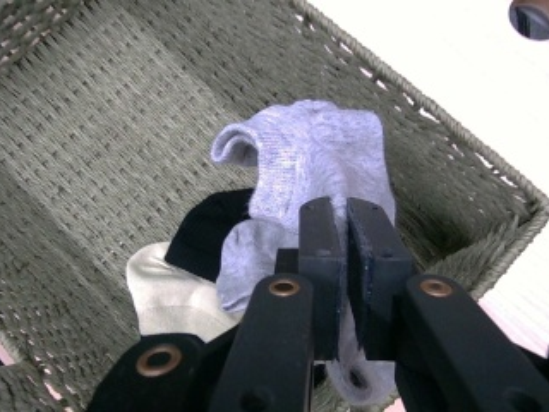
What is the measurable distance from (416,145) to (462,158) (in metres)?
0.033

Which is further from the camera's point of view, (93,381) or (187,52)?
(187,52)

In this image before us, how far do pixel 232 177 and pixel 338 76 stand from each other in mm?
122

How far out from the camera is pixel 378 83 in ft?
0.665

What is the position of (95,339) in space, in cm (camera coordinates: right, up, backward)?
(-13.8, -10.3, -29.8)

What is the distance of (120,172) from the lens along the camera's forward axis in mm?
319

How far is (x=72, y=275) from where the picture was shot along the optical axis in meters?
0.305

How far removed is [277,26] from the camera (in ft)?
0.791

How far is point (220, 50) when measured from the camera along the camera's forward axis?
330 mm

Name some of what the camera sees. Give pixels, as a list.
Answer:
- light grey sock (319, 158)

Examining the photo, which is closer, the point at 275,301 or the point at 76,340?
the point at 275,301

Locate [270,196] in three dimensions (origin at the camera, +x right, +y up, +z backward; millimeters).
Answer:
(-1, 4, -157)

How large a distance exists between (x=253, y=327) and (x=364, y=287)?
0.029 metres

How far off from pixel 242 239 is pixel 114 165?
14.1 cm

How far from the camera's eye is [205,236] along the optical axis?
27.9 centimetres

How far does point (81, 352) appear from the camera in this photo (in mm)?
275

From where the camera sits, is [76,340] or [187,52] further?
[187,52]

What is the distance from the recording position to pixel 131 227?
1.011ft
